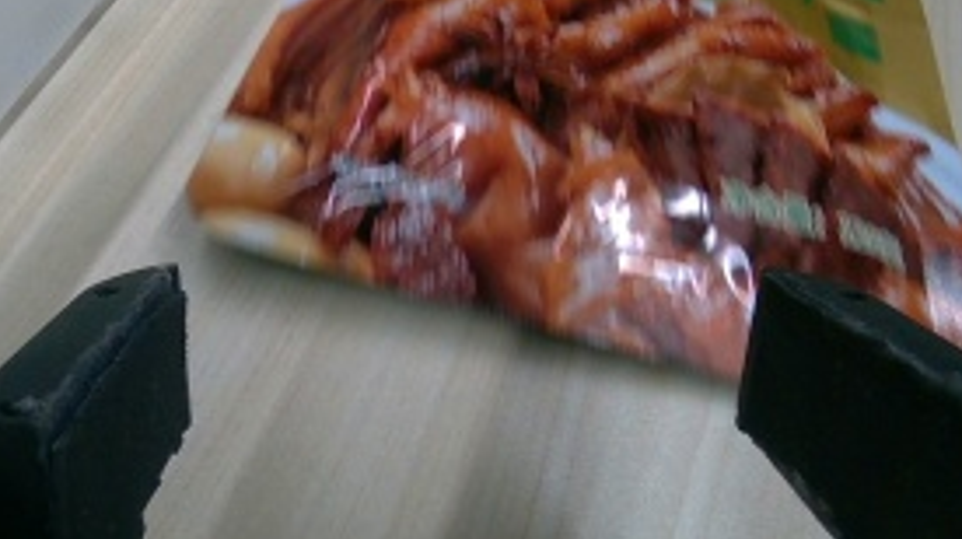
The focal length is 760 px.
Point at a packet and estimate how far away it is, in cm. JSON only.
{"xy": [585, 106], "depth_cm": 15.5}
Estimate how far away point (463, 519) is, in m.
0.127
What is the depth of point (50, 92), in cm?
15.6
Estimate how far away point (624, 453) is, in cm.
13.6
